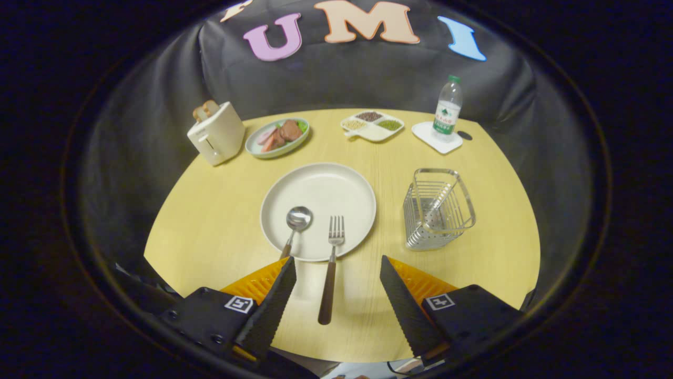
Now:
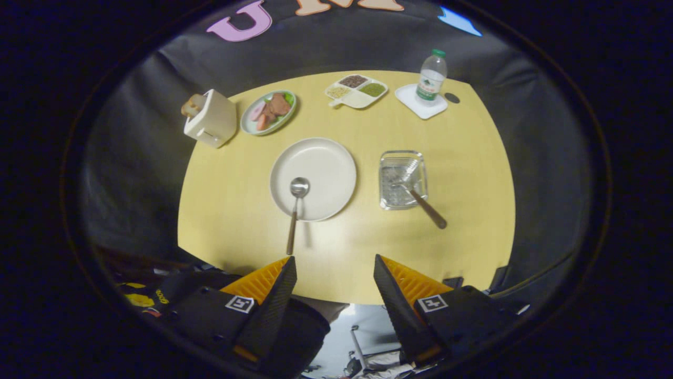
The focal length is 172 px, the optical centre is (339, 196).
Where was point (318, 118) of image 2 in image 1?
[331, 148]
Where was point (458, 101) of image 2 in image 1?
[471, 138]
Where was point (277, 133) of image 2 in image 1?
[283, 158]
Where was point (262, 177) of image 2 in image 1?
[255, 201]
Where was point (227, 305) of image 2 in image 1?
on the gripper
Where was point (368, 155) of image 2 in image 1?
[387, 189]
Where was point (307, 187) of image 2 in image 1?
[309, 219]
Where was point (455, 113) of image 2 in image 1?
[470, 150]
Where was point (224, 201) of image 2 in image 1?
[204, 222]
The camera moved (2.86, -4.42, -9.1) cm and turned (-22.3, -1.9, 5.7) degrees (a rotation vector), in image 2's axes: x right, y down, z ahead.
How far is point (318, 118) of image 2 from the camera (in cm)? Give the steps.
Same point in image 1: (331, 148)
Lens distortion: too large to triangulate
Estimated depth ≈ 43.6 cm
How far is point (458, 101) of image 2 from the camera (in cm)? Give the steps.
Same point in image 1: (471, 138)
Lens distortion: too large to triangulate
Estimated depth ≈ 37.1 cm
